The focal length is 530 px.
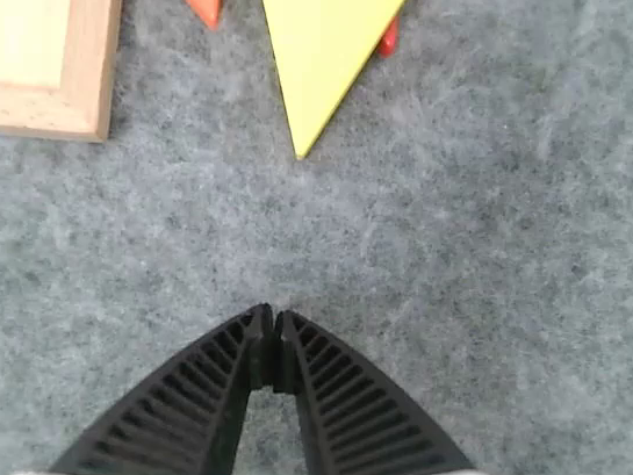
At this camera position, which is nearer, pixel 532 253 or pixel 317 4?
pixel 317 4

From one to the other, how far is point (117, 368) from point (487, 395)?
9.8 centimetres

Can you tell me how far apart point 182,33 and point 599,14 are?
0.121 m

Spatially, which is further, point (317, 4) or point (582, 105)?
point (582, 105)

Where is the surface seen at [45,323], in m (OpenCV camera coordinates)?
(-0.068, 0.022, 0.131)

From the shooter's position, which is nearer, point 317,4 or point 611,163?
point 317,4

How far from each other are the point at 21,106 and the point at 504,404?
14.6 cm

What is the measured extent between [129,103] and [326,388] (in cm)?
9.0

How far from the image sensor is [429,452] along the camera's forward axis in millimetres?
84

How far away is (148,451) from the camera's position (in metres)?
0.081

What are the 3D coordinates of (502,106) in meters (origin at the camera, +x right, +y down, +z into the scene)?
(0.053, -0.037, 0.152)

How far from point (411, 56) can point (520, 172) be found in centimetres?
4.5

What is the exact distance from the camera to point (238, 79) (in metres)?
0.142

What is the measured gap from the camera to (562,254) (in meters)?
0.152

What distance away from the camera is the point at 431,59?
0.493ft

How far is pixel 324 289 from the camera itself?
14.2 cm

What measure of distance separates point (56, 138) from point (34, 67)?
1.8 cm

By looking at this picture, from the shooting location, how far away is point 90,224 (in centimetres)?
13.4

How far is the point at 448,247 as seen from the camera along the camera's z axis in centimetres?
14.7

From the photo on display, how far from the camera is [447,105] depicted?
0.150 meters

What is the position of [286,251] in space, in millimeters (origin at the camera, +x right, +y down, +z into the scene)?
(-8, 4, 141)
